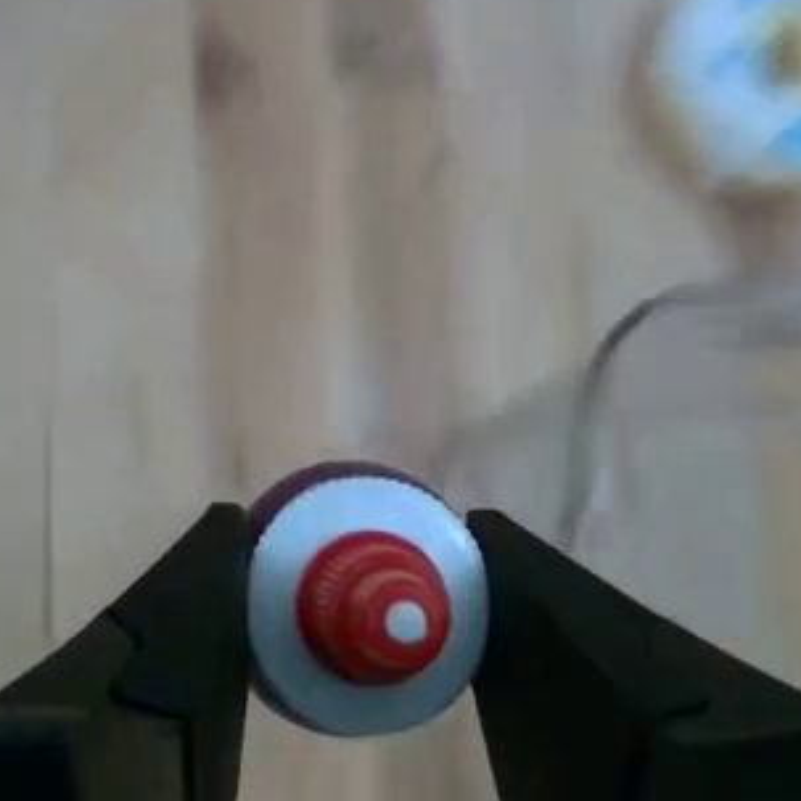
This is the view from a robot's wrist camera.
true width of the red cap at x=368, y=627 (millimeters) ... 15
the red cap at x=368, y=627 distance from lens (millimeters) ... 84
